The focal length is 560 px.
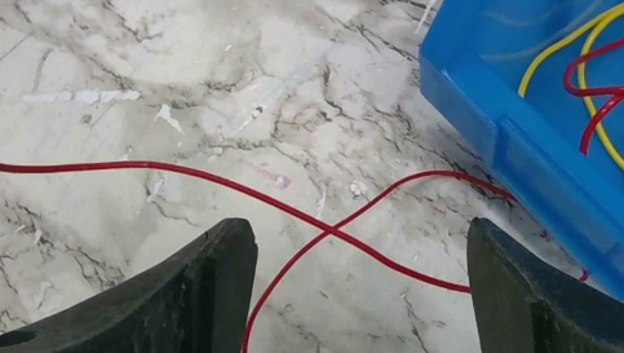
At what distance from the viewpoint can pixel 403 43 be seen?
26.2 centimetres

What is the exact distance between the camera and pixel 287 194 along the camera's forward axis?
24.6 cm

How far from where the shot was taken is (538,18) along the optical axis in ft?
0.688

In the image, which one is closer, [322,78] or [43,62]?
[322,78]

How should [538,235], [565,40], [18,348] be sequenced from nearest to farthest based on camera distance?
[18,348] < [538,235] < [565,40]

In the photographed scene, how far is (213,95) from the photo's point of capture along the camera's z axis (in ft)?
0.888

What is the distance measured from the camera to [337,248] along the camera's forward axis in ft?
0.763

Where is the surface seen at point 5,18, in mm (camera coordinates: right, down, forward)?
(-160, -84, 312)

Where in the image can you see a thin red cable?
(72,166)

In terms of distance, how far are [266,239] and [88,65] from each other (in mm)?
133

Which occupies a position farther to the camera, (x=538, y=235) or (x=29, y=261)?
(x=29, y=261)

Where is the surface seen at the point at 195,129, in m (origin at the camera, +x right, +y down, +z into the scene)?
(-0.053, -0.022, 0.266)

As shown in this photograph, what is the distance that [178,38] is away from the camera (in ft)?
0.941

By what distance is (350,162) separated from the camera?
24.5cm

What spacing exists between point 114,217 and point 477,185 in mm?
158

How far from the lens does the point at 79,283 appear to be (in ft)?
0.818

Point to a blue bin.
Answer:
[576, 195]

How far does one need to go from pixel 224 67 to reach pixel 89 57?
0.071 meters

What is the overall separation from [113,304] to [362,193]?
0.155 metres
